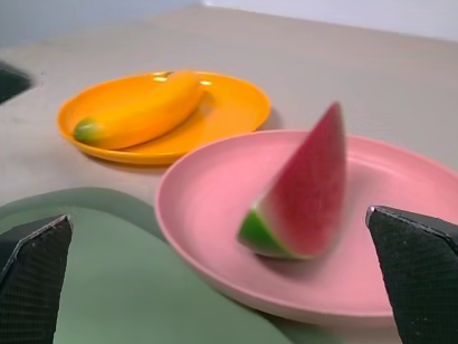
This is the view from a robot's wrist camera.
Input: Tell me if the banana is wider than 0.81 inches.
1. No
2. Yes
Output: 2.
